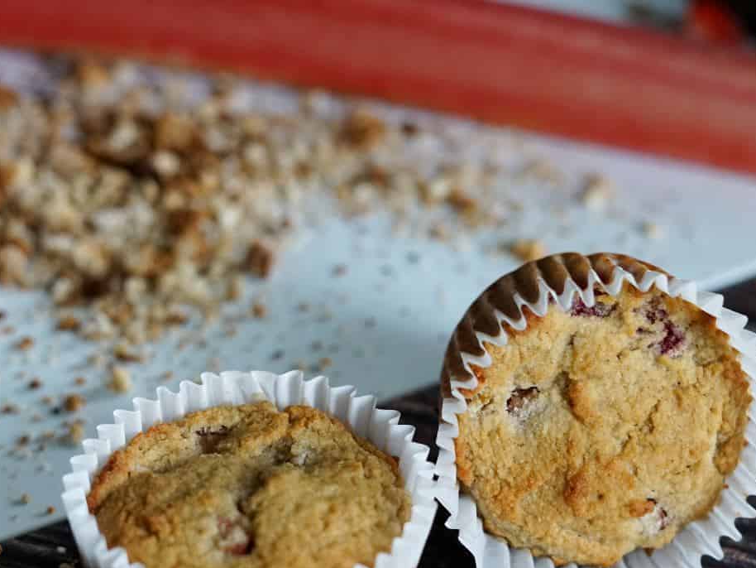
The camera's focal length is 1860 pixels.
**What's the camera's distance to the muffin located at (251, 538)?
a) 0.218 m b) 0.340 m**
b) 0.340 m

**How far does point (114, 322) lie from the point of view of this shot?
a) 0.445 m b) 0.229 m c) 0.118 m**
a) 0.445 m

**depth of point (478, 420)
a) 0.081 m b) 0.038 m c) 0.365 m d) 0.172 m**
c) 0.365 m

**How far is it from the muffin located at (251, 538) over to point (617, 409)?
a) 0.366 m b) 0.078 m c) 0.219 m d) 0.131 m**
b) 0.078 m

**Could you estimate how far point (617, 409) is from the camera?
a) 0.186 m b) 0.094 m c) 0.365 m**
c) 0.365 m

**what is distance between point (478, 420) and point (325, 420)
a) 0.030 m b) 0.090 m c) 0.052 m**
a) 0.030 m

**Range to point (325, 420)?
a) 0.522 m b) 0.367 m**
b) 0.367 m

